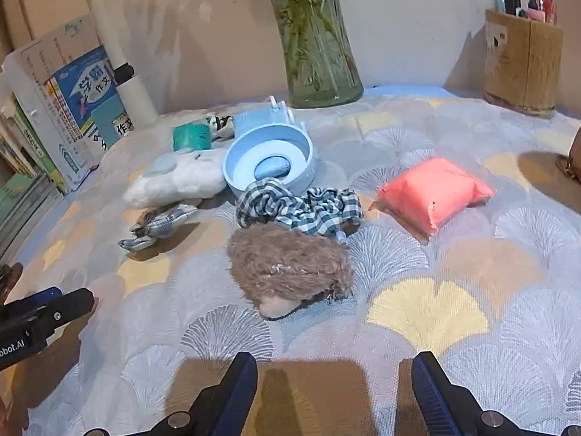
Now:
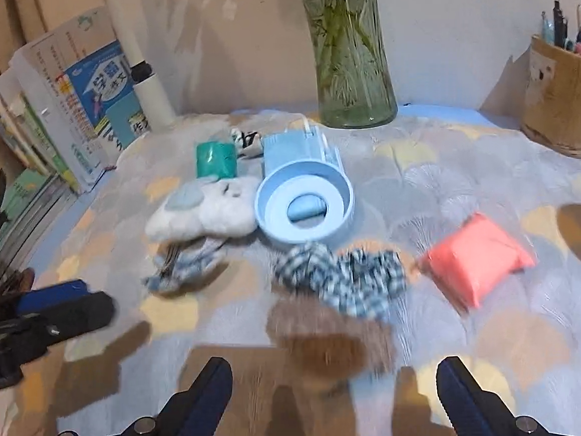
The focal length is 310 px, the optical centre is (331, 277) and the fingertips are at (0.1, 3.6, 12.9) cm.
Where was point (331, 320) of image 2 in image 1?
[283, 237]
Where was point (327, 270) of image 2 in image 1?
[282, 197]
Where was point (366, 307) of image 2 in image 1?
[317, 223]
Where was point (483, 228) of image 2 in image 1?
[437, 163]
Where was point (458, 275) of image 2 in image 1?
[413, 202]
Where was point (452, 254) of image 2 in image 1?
[406, 184]
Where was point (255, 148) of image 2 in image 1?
[228, 129]
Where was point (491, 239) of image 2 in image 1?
[446, 171]
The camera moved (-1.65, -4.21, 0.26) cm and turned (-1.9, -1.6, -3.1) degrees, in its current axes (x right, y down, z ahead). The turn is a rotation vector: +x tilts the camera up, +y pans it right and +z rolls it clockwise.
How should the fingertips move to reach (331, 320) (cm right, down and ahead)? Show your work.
In image 1: (283, 237)
Lens distortion: small
Without the rotation = (283, 237) rotated by (1.9, 1.6, 3.1) degrees = (294, 224)
Parallax in y = 224 - 320 = -96 px
Pixels from centre = 224 - 277 = -53 px
Depth = (focal length * move down - pixels from centre * move ahead) / parallax = (310 * (-4.21) - (-53) * 0.26) / (-96) = (-1305.1 - (-13.78)) / (-96) = -1291.32 / (-96) = 13.5 cm
Right of the camera = (x - centre x) * depth / focal length = (331 - 331) * 13.5 / 310 = 0.0 cm
Down from the camera = (y - centre y) * depth / focal length = (320 - 277) * 13.5 / 310 = 1.9 cm
Offset = (right, down, depth) - fingertips = (0.0, 1.9, 13.5) - (0.1, 3.6, 12.9) = (-0.1, -1.7, 0.6) cm
Between the fingers? maybe
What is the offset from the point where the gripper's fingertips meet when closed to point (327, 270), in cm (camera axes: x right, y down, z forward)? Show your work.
In image 1: (282, 197)
Lens distortion: small
Without the rotation = (282, 197) rotated by (1.9, 1.6, 3.1) degrees = (295, 184)
Parallax in y = 184 - 270 = -86 px
Pixels from centre = 184 - 277 = -93 px
Depth = (focal length * move down - pixels from centre * move ahead) / parallax = (310 * (-4.21) - (-93) * 0.26) / (-86) = (-1305.1 - (-24.18)) / (-86) = -1280.92 / (-86) = 14.9 cm
Right of the camera = (x - centre x) * depth / focal length = (327 - 331) * 14.9 / 310 = -0.2 cm
Down from the camera = (y - centre y) * depth / focal length = (270 - 277) * 14.9 / 310 = -0.3 cm
Offset = (right, down, depth) - fingertips = (-0.2, -0.3, 14.9) - (0.1, 3.6, 12.9) = (-0.3, -3.9, 2.0) cm
Between the fingers? no
